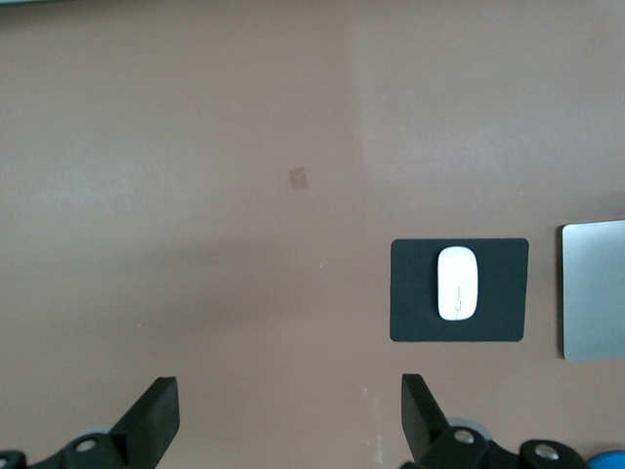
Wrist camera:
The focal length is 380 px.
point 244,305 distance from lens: 59.6 cm
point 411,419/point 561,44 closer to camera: point 411,419
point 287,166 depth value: 56.7 cm
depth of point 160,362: 61.3 cm
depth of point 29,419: 63.4 cm
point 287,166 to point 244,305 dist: 22.6 cm
